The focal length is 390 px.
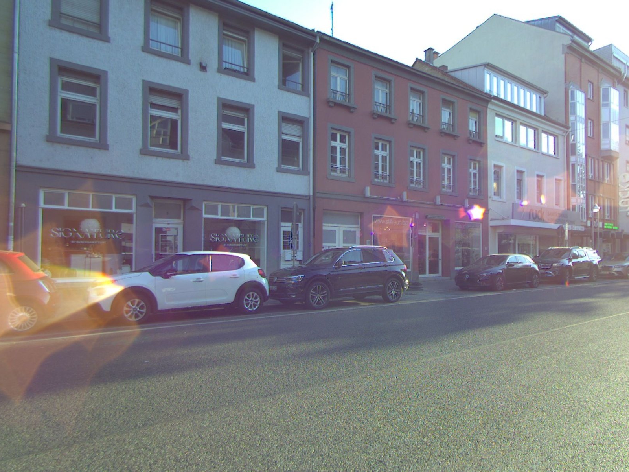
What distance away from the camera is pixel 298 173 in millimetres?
15241

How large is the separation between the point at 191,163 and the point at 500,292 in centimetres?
1135

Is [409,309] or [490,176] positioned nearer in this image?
[409,309]

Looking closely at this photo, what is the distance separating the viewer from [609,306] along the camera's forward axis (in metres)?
9.49

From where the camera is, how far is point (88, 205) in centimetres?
1143

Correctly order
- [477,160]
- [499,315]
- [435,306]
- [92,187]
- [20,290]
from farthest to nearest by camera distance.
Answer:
[477,160] → [92,187] → [435,306] → [499,315] → [20,290]

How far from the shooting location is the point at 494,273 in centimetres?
1504

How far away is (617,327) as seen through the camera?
701cm

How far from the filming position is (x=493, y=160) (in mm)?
22476

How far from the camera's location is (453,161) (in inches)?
809

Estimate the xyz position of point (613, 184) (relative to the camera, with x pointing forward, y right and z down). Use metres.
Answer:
(31.93, 25.29, -4.16)

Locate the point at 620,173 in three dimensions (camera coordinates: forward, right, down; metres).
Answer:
(31.63, 25.63, -5.02)

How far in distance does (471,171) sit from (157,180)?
55.3ft

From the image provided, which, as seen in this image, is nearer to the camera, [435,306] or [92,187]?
[435,306]

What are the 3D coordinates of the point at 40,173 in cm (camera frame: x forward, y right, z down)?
(1078, -742, -162)

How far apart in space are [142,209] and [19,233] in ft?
10.0

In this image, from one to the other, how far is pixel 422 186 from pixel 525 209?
7.59 m

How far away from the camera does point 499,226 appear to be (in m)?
22.1

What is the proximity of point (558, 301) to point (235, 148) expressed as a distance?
12356mm

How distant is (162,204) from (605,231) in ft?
100

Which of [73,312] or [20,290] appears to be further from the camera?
[73,312]

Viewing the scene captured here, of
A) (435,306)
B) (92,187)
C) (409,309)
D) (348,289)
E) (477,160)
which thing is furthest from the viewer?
(477,160)

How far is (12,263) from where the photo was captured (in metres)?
7.20
